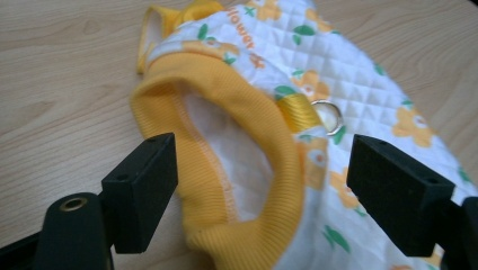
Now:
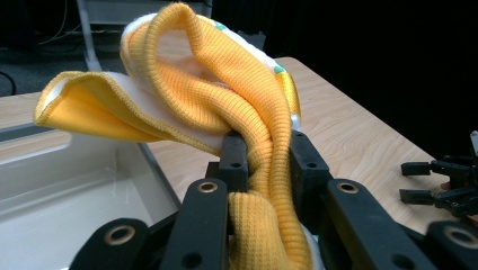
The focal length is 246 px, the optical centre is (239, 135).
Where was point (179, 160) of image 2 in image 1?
[53, 69]
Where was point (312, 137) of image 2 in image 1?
[357, 44]
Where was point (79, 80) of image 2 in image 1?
moved
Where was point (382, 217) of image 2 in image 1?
on the gripper
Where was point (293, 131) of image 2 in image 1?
moved
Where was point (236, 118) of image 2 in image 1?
moved
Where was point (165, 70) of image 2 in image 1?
moved
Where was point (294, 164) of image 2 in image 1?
on the gripper
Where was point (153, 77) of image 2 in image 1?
moved
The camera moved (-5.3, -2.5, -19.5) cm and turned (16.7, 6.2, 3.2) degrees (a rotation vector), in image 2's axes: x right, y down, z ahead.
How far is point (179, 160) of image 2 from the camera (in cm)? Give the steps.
Match in image 1: (53, 69)
Lens distortion: small
Without the rotation = (53, 69) rotated by (-16.7, -6.2, -3.2) degrees = (12, 151)
Shift in x = 12 − 179 = -167 px
Pixels from centre = 12 − 239 = -227 px
Depth = (focal length × move right − pixels from centre × move ahead) ÷ shift = (246 × (-5.3) − (-227) × (-19.5)) ÷ (-167) = (-1303.8 − 4426.5) ÷ (-167) = -5730.3 ÷ (-167) = 34.3 cm
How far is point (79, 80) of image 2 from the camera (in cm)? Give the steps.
Match in image 1: it moved, so can't triangulate
Estimated depth ≈ 10.0 cm
